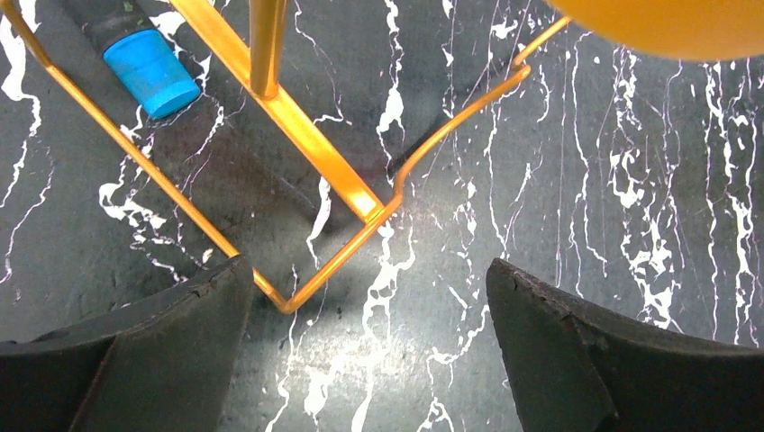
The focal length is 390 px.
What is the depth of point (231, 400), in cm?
19.1
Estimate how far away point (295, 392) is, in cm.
20.1
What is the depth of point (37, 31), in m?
0.17
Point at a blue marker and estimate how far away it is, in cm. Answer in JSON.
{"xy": [115, 24], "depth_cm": 17.0}
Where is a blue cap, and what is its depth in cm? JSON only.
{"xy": [139, 58], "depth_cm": 17.2}
